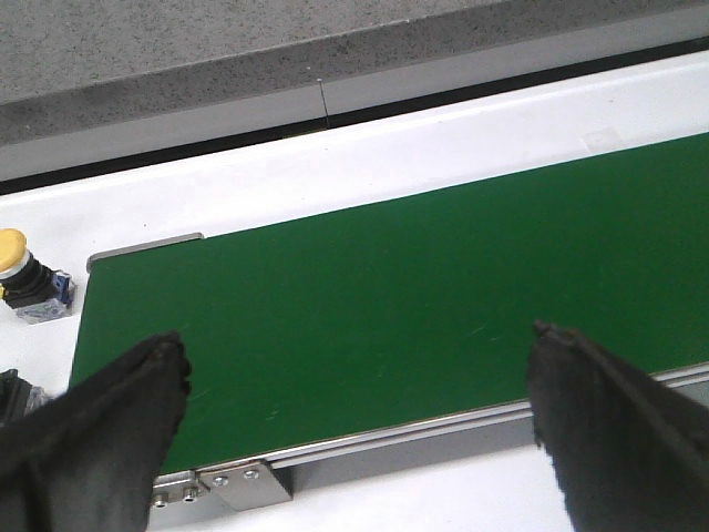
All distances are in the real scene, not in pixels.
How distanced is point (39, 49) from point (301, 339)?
0.384m

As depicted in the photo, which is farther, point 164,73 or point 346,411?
point 164,73

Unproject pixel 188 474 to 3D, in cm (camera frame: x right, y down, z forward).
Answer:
(-8.1, 11.3, 26.5)

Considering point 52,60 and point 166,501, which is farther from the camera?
point 52,60

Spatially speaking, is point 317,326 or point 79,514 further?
point 317,326

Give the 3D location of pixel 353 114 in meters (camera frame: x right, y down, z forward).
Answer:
(-0.002, -0.122, 0.524)

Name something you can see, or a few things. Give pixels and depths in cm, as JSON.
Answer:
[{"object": "belt", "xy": [388, 300], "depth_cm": 31.3}]

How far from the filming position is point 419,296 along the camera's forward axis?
0.312 m

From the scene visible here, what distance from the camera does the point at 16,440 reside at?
0.212ft

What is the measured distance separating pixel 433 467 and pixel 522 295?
4.45 inches

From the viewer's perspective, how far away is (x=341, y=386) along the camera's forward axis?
28.5 cm

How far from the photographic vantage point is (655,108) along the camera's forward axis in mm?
477

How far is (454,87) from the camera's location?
0.517 m

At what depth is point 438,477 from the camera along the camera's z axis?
1.032ft

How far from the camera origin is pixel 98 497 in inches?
2.99

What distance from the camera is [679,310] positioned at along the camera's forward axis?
285 millimetres

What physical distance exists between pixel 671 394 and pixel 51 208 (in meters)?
0.531

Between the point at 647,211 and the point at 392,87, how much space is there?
0.841 ft
